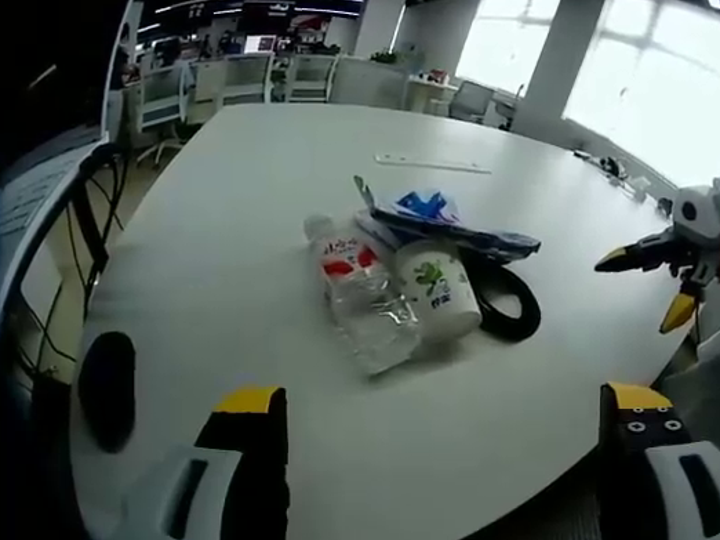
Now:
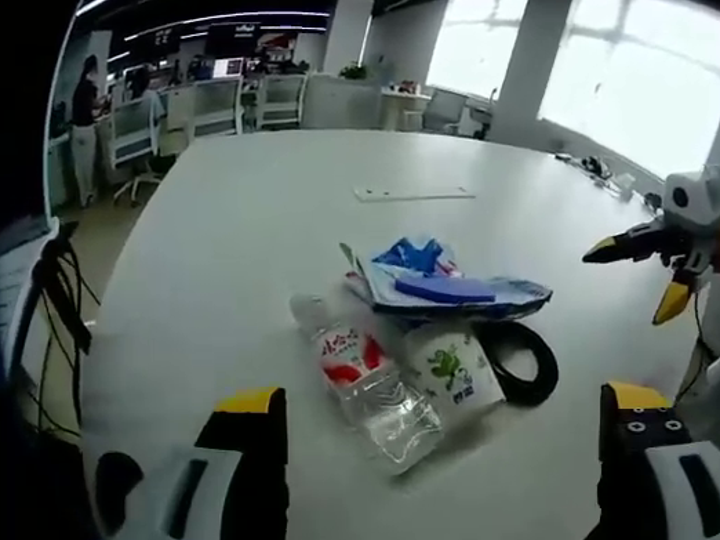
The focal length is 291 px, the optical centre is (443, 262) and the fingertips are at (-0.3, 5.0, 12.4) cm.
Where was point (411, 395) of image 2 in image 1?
[397, 303]
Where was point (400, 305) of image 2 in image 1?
[396, 214]
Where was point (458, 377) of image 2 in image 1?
[438, 286]
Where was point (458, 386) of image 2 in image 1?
[437, 292]
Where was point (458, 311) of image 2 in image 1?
[446, 232]
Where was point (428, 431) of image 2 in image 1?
[407, 336]
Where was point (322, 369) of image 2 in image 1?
[321, 267]
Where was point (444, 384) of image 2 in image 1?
[425, 291]
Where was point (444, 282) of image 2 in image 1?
[442, 222]
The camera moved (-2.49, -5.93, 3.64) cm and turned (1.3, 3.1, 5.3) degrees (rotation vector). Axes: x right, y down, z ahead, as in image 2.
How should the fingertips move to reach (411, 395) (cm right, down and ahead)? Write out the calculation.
Same point in image 1: (397, 303)
Lens distortion: too large to triangulate
Estimated depth ≈ 19.7 cm
Right of the camera ≈ -2.3 cm
Down from the camera ≈ 9.8 cm
Offset = (right, down, depth) − fingertips = (-2.3, 9.8, 19.7) − (-0.3, 5.0, 12.4) = (-2.0, 4.8, 7.3) cm
If I closed now, would that point be between the fingertips? no
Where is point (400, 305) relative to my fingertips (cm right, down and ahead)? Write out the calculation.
Same point in image 1: (396, 214)
Lens distortion: small
Corrected for the turn = (396, 214) rotated by (-1.3, -3.1, -5.3) degrees = (376, 226)
Shift in y = 226 − 305 = -79 px
Pixels from centre = 226 − 262 = -36 px
Depth = (focal length × move down − pixels from centre × move ahead) / shift = (291 × (-5.93) − (-36) × 3.64) / (-79) = (-1725.63 − (-131.04)) / (-79) = -1594.59 / (-79) = 20.2 cm
Right of the camera = (x − centre x) × depth / focal length = (400 − 443) × 20.2 / 291 = -3.0 cm
Down from the camera = (y − centre y) × depth / focal length = (305 − 262) × 20.2 / 291 = 3.0 cm
Offset = (right, down, depth) − fingertips = (-3.0, 3.0, 20.2) − (-0.3, 5.0, 12.4) = (-2.7, -2.0, 7.8) cm
If I closed now, would that point be between the fingertips? no
